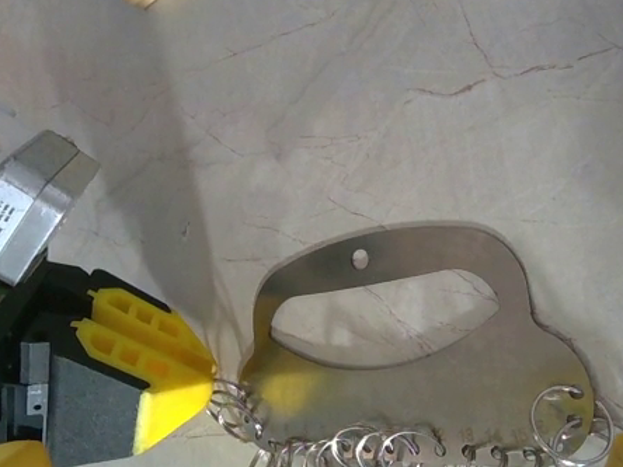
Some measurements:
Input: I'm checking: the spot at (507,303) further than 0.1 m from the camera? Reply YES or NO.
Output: YES
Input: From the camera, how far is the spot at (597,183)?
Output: 0.161 m
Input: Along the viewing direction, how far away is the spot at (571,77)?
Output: 0.168 m
